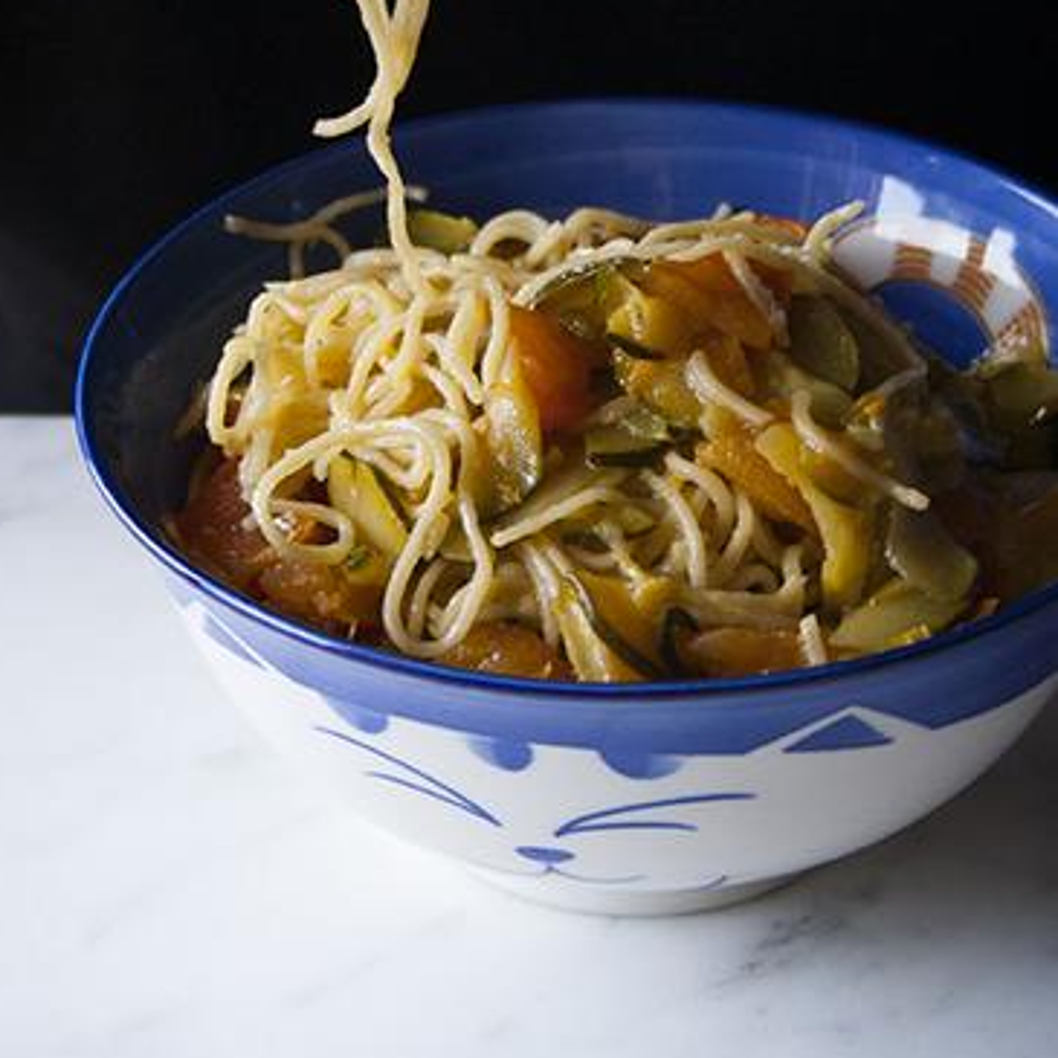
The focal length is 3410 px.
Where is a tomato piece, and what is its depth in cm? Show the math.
Position in the image: (265, 569)
Opposite edges: (186, 505), (369, 621)
Size in the image = √((369 − 186)² + (621 − 505)²) = 217 px
Actual size ≈ 4.0 cm
Distance = focal length × actual size ÷ size in the image = 3410 × 4.0 ÷ 217 = 62.9 cm
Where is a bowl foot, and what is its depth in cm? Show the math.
Position in the image: (630, 897)
Opposite edges: (471, 871), (795, 879)
Size in the image = √((795 − 471)² + (879 − 871)²) = 324 px
Actual size ≈ 5.8 cm
Distance = focal length × actual size ÷ size in the image = 3410 × 5.8 ÷ 324 = 61.0 cm
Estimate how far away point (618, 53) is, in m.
0.826
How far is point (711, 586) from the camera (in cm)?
61.2
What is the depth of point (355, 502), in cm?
62.8
